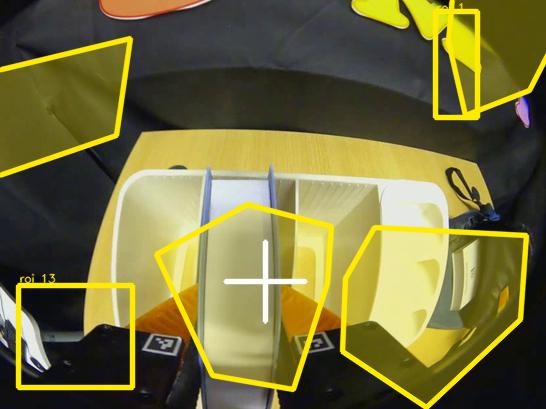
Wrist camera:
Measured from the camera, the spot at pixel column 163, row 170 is 18 cm away.
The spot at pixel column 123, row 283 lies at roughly 16 cm from the camera.
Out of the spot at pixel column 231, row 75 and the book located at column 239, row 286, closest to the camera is the book located at column 239, row 286.
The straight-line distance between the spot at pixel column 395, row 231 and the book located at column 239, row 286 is 17 cm.
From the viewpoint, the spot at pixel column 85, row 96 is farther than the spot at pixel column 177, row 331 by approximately 21 cm.
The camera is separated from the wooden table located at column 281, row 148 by 44 cm.
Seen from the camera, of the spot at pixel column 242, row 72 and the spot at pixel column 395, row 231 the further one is the spot at pixel column 242, row 72.
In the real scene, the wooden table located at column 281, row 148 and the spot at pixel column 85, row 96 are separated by 52 cm, point to point.
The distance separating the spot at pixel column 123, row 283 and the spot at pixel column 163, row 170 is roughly 14 cm.
